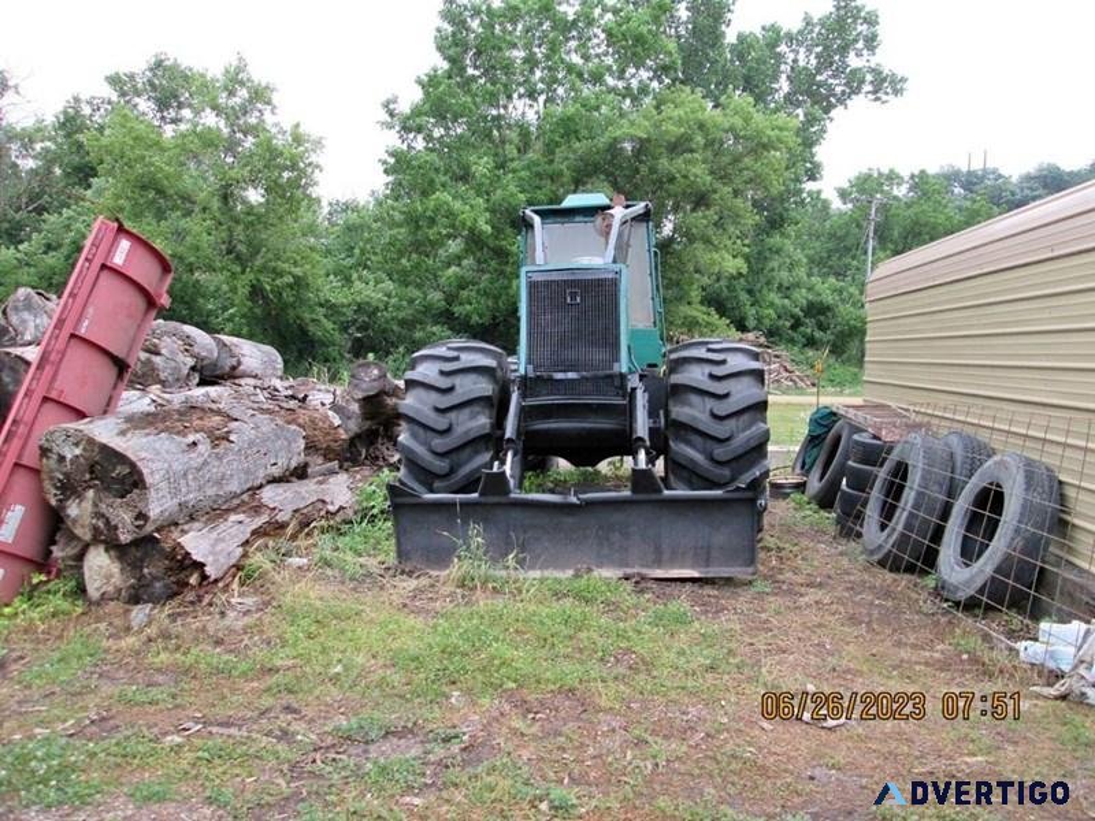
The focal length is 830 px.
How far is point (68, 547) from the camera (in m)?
4.840
